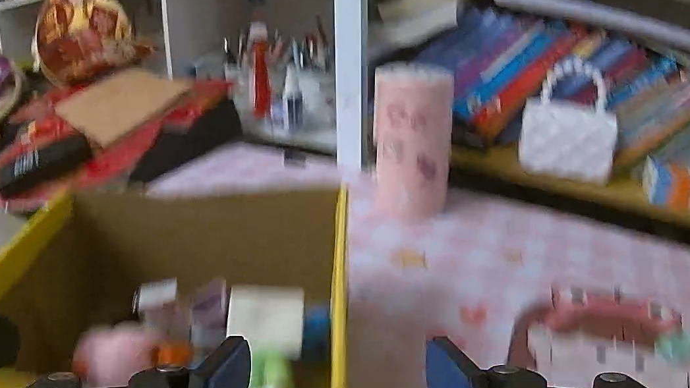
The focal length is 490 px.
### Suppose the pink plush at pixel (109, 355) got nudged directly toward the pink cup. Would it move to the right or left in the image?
right

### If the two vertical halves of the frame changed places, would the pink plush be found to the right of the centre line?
yes

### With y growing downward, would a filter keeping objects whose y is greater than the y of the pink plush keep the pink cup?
no

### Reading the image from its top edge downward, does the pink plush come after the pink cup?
yes

